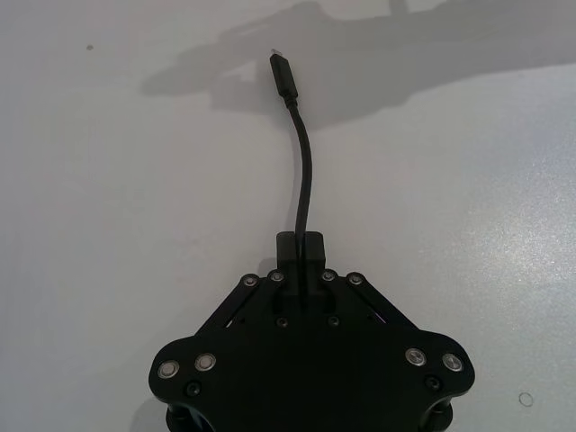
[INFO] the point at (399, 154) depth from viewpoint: 20.7cm
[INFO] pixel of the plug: (281, 73)
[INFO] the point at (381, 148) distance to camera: 21.0cm
